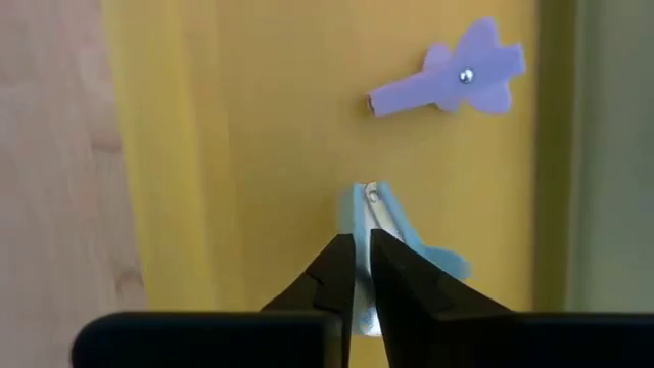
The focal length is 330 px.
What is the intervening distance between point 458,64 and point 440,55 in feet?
0.12

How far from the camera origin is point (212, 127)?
0.13 metres

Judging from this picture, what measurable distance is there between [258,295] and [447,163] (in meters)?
0.11

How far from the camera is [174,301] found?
0.13 metres

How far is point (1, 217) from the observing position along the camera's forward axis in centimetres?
10.8

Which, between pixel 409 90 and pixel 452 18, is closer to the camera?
pixel 409 90

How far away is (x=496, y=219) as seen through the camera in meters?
0.17

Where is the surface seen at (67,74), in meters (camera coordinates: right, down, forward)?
(-0.087, -0.038, 0.110)

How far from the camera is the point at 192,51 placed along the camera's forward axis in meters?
0.12

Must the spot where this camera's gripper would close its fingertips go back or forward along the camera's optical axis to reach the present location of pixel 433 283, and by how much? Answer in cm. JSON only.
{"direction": "back", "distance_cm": 4.1}

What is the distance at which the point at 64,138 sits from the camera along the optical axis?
11.2cm

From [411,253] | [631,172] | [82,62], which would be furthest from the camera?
[631,172]

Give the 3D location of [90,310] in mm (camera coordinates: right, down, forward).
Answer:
(-86, 45, 119)

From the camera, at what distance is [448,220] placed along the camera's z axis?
0.536ft

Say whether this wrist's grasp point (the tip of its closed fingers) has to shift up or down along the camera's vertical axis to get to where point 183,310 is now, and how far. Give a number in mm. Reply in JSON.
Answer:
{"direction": "down", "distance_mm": 30}

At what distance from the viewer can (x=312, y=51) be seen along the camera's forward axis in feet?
0.44

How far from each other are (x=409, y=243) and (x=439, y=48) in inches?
3.52

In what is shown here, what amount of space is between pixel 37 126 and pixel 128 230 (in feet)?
0.15

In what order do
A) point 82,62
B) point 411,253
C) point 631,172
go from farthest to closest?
point 631,172, point 82,62, point 411,253

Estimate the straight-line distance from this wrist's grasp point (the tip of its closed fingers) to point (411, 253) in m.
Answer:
0.03

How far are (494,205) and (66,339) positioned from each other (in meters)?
0.19

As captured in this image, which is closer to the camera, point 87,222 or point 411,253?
point 411,253

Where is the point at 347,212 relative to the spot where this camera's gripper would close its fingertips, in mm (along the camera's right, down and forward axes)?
(-3, -9, 18)

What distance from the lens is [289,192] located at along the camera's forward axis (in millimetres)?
137

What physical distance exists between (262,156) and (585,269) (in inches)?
6.45

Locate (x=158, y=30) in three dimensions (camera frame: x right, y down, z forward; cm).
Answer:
(-6.0, -5.6, 11.7)

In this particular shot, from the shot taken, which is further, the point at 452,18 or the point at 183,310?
the point at 452,18
